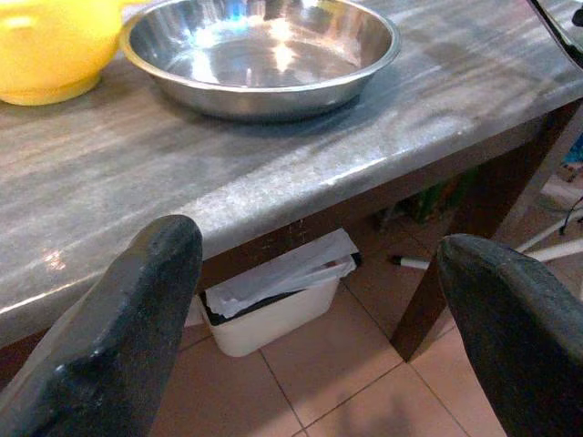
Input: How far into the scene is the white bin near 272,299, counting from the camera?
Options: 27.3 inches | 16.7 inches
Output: 27.3 inches
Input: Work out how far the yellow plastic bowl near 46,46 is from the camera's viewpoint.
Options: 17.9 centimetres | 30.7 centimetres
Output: 17.9 centimetres
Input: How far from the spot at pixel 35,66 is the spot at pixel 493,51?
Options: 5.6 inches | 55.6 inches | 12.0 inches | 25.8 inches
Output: 12.0 inches
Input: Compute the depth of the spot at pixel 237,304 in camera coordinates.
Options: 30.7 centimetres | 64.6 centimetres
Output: 64.6 centimetres
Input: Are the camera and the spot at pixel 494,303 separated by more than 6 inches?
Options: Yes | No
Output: No
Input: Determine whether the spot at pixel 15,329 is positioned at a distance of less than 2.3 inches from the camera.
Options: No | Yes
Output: No
